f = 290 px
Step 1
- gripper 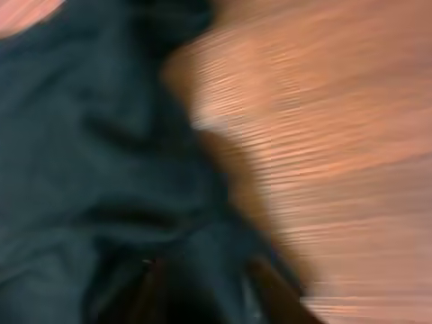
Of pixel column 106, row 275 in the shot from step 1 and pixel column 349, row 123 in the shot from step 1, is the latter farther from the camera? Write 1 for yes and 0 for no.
0
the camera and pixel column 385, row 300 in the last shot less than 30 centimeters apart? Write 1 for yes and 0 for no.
1
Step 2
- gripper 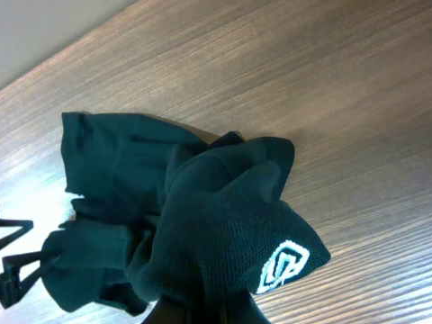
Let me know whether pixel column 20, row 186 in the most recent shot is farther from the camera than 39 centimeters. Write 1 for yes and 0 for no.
1
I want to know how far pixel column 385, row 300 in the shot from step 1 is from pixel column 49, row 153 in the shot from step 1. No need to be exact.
27 centimeters
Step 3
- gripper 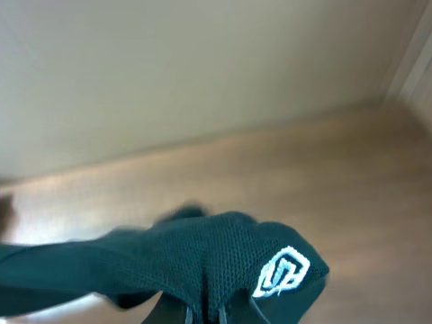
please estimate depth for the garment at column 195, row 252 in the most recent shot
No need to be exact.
9 centimeters
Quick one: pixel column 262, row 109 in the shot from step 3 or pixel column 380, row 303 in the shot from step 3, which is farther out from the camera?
pixel column 262, row 109 in the shot from step 3
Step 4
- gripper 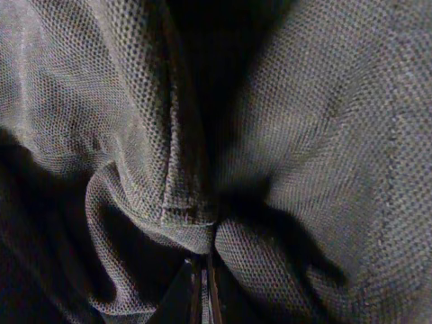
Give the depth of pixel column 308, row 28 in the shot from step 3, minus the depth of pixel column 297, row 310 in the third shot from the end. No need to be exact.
16 centimeters
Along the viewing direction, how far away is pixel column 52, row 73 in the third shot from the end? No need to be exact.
54 centimeters
